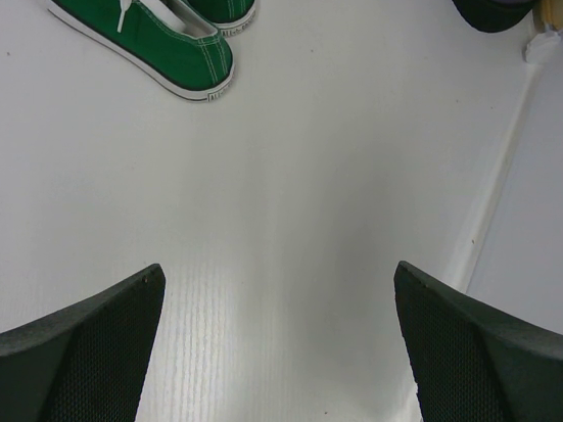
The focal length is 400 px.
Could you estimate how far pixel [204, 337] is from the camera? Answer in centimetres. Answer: Pixel [204, 337] sits about 33.5 centimetres away.
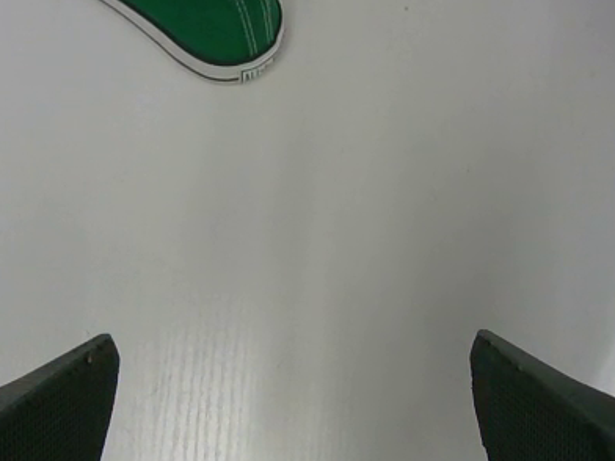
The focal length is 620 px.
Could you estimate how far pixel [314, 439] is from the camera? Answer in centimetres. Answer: Pixel [314, 439] sits about 33.0 centimetres away.
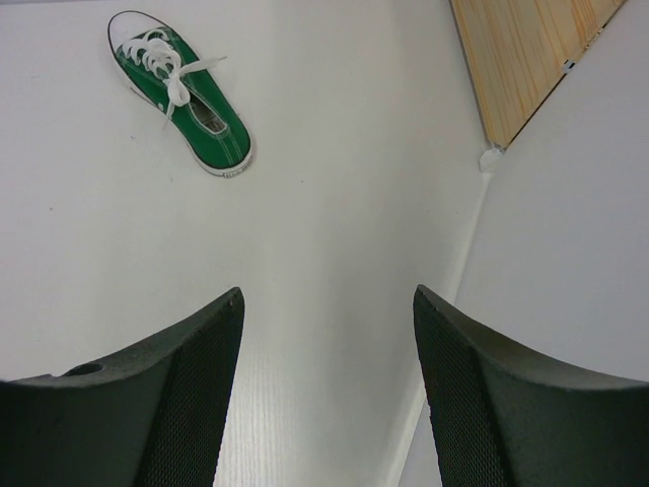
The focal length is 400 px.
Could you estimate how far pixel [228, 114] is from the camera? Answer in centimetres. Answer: Pixel [228, 114] sits about 43.6 centimetres away.
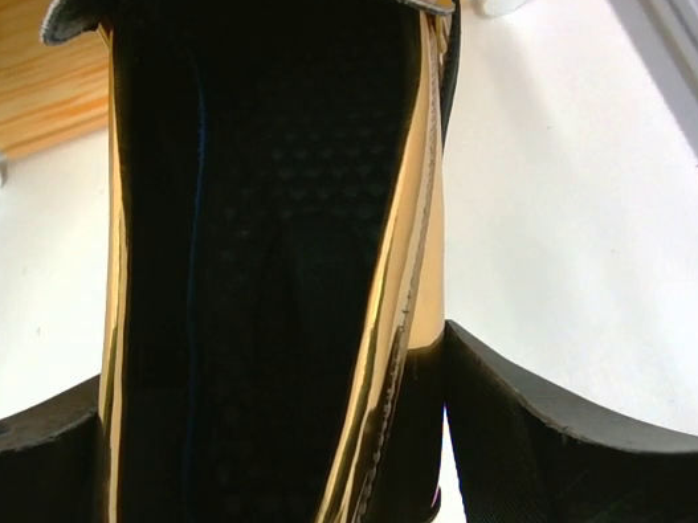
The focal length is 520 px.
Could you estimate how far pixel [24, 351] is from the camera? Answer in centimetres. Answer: Pixel [24, 351] sits about 34.0 centimetres away.
